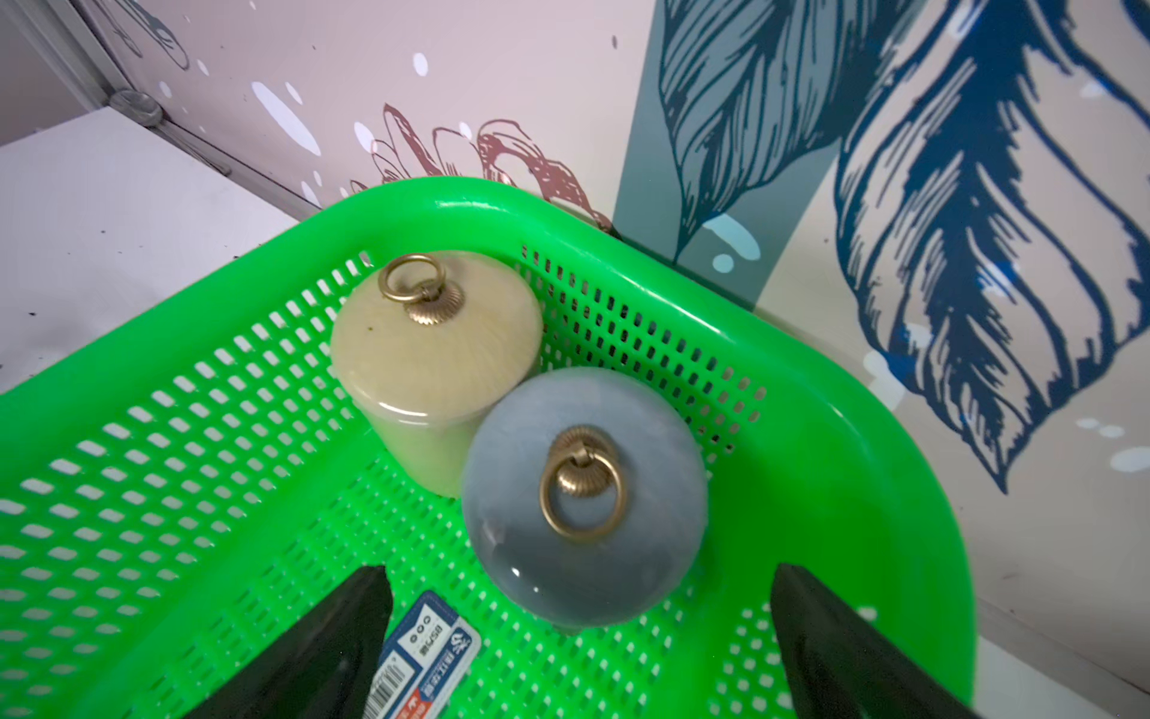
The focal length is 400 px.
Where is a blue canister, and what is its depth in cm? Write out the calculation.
Pixel: (584, 475)
Opposite edges: (503, 399), (666, 594)
Apparent span = √((666 − 503)² + (594 − 399)²) = 254 px
Physical span ≈ 7.6 cm
Depth = focal length × physical span / apparent span = 400 × 7.6 / 254 = 12.0 cm
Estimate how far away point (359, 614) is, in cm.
8.5
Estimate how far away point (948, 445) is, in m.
0.200
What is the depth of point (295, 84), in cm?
28.4
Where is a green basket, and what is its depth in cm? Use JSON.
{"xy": [205, 488], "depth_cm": 17.0}
